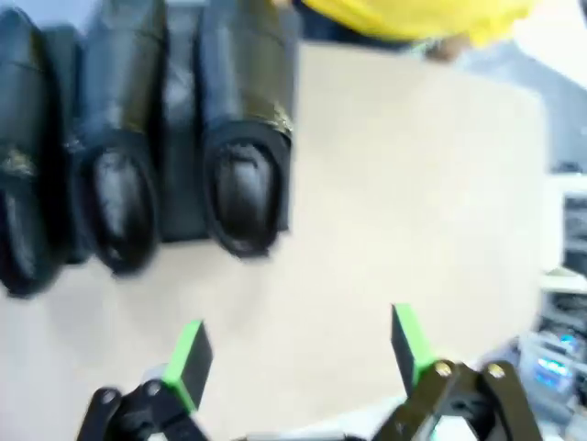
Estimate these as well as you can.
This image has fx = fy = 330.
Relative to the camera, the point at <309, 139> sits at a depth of 431 mm.
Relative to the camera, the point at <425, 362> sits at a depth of 105 mm.
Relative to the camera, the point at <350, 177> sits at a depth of 456 mm.
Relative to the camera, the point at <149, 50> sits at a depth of 225 mm.
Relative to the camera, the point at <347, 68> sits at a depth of 438 mm.
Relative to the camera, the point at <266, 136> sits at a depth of 249 mm.
